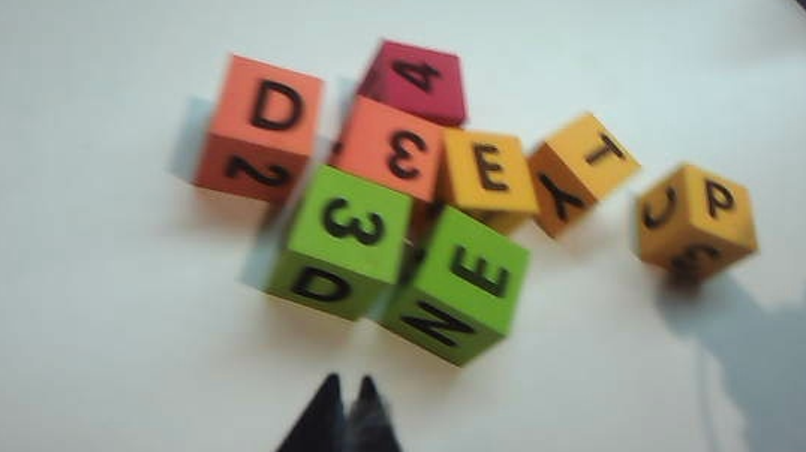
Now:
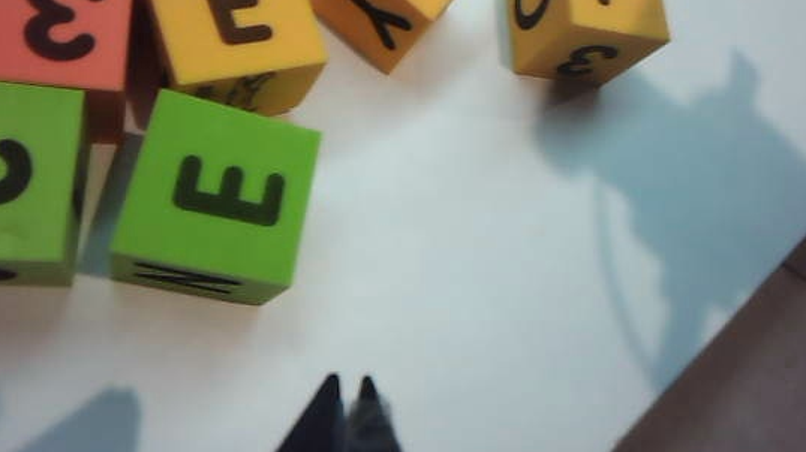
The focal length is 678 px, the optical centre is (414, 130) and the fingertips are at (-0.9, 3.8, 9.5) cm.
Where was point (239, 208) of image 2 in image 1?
[483, 282]
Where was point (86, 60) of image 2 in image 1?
[414, 181]
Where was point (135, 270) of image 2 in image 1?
[411, 311]
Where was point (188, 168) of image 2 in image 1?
[458, 252]
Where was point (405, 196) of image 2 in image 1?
[561, 322]
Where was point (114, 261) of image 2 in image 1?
[397, 305]
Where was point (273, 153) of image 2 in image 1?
[504, 256]
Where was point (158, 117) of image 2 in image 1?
[445, 219]
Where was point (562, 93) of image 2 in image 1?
[673, 281]
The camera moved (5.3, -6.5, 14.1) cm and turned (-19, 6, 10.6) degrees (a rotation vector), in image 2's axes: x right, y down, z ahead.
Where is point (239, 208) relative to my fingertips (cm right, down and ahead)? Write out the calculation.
In image 1: (483, 282)
Lens distortion: small
Without the rotation = (483, 282) rotated by (19, -6, -10.6) degrees = (416, 47)
Parallax in x = 416 − 239 = 177 px
Pixels from centre = 416 − 414 = 2 px
Depth = (focal length × move right − pixels from centre × move ahead) ÷ parallax = (678 × 5.3 − 2 × 14.1) ÷ 177 = (3593.4 − 28.2) ÷ 177 = 3565.2 ÷ 177 = 20.1 cm
Right of the camera = (x − centre x) × depth ÷ focal length = (239 − 414) × 20.1 ÷ 678 = -5.2 cm
Down from the camera = (y − centre y) × depth ÷ focal length = (208 − 130) × 20.1 ÷ 678 = 2.3 cm
Offset = (right, down, depth) − fingertips = (-5.2, 2.3, 20.1) − (-0.9, 3.8, 9.5) = (-4.3, -1.5, 10.6) cm
Between the fingers? no
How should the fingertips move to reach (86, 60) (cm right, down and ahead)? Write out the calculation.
In image 1: (414, 181)
Lens distortion: small
Without the rotation = (414, 181) rotated by (19, -6, -10.6) degrees = (330, -41)
Parallax in x = 330 − 86 = 244 px
Pixels from centre = 330 − 414 = -84 px
Depth = (focal length × move right − pixels from centre × move ahead) ÷ parallax = (678 × 5.3 − (-84) × 14.1) ÷ 244 = (3593.4 − (-1184.4)) ÷ 244 = 4777.8 ÷ 244 = 19.6 cm
Right of the camera = (x − centre x) × depth ÷ focal length = (86 − 414) × 19.6 ÷ 678 = -9.5 cm
Down from the camera = (y − centre y) × depth ÷ focal length = (60 − 130) × 19.6 ÷ 678 = -2.0 cm
Offset = (right, down, depth) − fingertips = (-9.5, -2.0, 19.6) − (-0.9, 3.8, 9.5) = (-8.6, -5.8, 10.1) cm
Between the fingers? no
